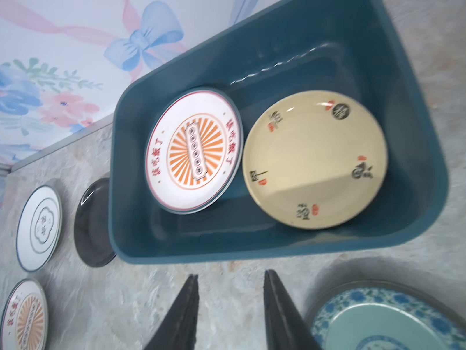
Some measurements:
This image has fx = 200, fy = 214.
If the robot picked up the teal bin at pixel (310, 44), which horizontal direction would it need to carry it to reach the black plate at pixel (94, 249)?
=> Left
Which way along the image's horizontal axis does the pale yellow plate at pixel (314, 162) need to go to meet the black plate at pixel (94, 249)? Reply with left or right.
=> Left
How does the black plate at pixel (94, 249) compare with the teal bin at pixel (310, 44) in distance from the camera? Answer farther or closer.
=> Farther
